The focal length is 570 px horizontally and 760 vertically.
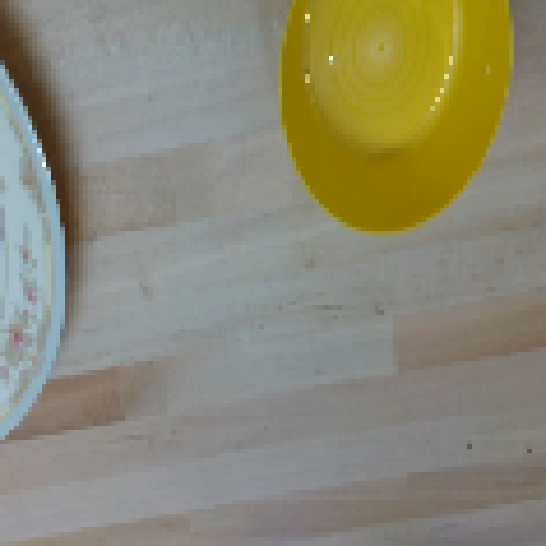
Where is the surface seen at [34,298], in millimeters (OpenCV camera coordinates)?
(-147, 12, 355)

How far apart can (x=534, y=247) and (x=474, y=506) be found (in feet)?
0.552

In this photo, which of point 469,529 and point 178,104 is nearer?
point 178,104

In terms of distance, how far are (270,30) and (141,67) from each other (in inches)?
2.95

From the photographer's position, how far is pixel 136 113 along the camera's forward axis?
0.334 metres

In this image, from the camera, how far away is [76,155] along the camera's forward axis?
34.3 centimetres

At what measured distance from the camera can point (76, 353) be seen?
39.5cm

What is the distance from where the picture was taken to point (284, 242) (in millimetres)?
365

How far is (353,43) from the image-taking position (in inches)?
12.58

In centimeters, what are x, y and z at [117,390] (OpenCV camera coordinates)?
(-10.9, 6.2, 40.6)

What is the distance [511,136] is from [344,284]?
0.395ft

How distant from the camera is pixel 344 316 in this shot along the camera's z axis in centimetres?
38.5

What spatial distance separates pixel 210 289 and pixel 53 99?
0.128 meters

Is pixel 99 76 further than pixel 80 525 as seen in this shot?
No

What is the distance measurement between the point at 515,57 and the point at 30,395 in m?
0.333

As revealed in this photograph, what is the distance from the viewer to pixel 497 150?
1.126ft

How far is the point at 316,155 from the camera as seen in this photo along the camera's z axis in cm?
32.0

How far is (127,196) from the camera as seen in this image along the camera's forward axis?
353mm

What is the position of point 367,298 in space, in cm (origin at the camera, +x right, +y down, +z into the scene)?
(6.3, 1.3, 38.0)

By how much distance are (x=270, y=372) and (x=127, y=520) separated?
0.498 feet
